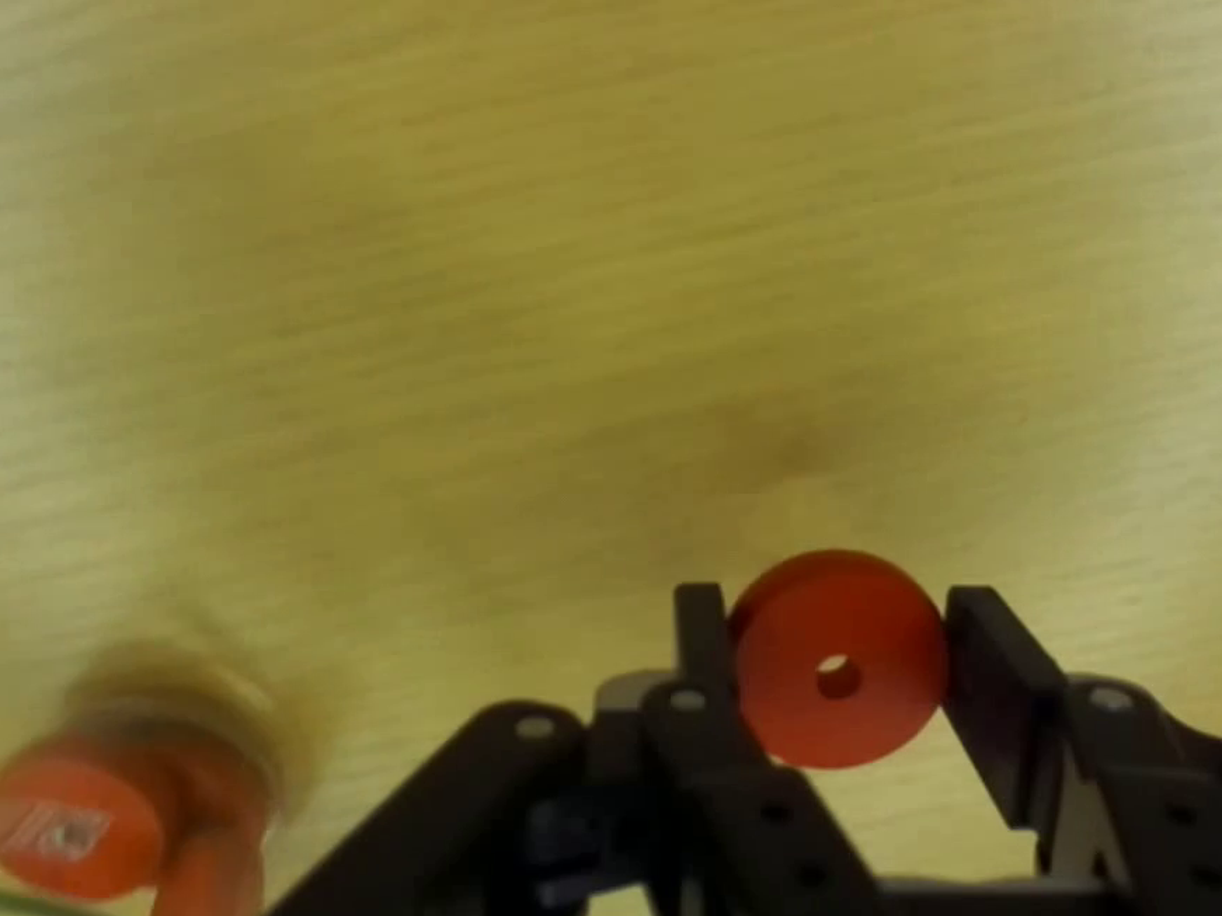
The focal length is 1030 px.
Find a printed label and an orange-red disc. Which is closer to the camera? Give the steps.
Printed label: pixel (66, 832), depth ≈ 19.8 cm
Orange-red disc: pixel (817, 633), depth ≈ 15.6 cm
Compare the depths: 15.6 < 19.8
Closer to the camera: orange-red disc
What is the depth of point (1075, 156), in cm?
17.9
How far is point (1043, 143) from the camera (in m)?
0.18
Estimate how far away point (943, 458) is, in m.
0.20
